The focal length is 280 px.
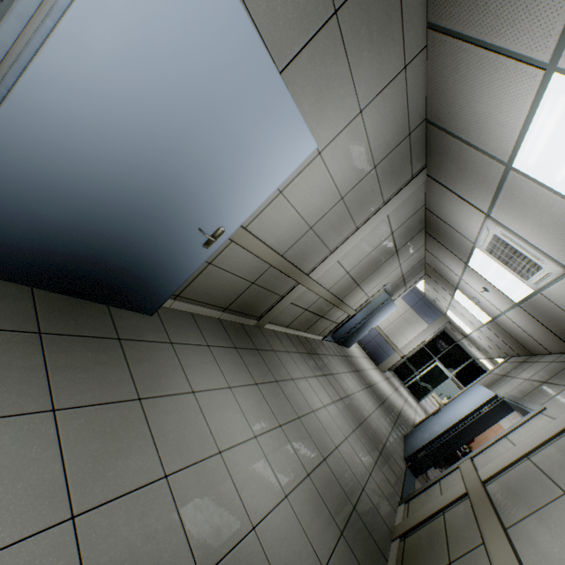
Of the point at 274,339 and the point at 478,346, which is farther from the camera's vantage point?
the point at 478,346

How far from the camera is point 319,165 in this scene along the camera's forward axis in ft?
8.77

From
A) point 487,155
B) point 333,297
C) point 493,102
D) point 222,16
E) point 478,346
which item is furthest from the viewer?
point 478,346

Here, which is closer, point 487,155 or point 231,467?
point 231,467

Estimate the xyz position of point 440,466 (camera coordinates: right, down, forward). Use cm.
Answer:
(372, 435, 667)

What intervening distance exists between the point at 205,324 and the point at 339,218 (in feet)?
6.81

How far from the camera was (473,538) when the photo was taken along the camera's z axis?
218 centimetres

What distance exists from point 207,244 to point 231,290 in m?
1.15

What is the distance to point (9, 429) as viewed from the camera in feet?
4.09

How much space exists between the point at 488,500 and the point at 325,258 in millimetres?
3006

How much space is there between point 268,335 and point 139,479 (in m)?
3.09

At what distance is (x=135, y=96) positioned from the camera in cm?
141

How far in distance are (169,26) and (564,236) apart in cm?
357

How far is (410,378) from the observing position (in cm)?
1382

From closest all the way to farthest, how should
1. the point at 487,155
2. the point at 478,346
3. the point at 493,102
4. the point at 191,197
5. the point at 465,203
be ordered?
the point at 191,197
the point at 493,102
the point at 487,155
the point at 465,203
the point at 478,346

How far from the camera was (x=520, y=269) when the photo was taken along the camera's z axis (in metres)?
3.68

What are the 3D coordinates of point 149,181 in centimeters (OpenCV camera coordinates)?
(-81, -62, 173)

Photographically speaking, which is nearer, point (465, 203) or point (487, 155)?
point (487, 155)

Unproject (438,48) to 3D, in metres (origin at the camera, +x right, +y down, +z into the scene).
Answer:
(1.25, -1.88, 2.27)

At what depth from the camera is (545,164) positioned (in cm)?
228

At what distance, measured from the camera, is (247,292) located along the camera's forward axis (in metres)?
3.61

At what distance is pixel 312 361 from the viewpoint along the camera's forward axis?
5.38 m

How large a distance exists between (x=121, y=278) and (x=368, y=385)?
7.22 meters
